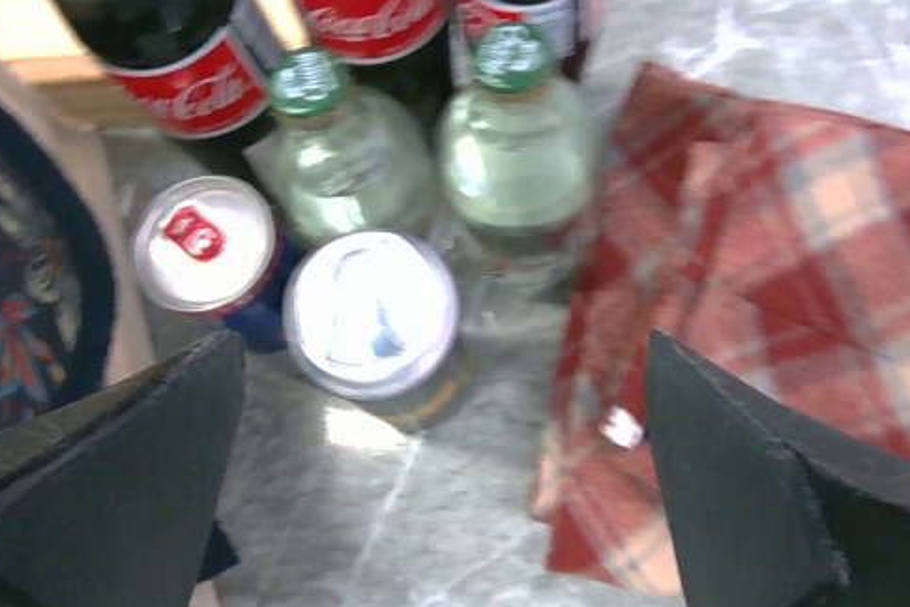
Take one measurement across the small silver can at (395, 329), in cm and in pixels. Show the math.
True size ≈ 5.4 cm
Edges: (289, 347), (457, 320)
Apparent size = √((457 − 289)² + (347 − 320)²) = 170 px
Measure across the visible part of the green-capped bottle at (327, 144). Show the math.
True size ≈ 5.5 cm
Edges: (277, 149), (420, 136)
Apparent size = √((420 − 277)² + (149 − 136)²) = 144 px
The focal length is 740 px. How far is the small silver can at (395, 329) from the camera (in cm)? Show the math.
Depth = focal length × true size ÷ apparent size = 740 × 5.4 ÷ 170 = 23.5 cm
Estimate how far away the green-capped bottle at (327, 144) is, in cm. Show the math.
Depth = focal length × true size ÷ apparent size = 740 × 5.5 ÷ 144 = 28.3 cm
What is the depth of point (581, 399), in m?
0.338
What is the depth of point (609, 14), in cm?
43.2
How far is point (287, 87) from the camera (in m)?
0.238
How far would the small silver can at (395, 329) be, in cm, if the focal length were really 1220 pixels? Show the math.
Depth = focal length × true size ÷ apparent size = 1220 × 5.4 ÷ 170 = 38.8 cm
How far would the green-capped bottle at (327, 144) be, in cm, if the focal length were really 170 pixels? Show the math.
Depth = focal length × true size ÷ apparent size = 170 × 5.5 ÷ 144 = 6.5 cm
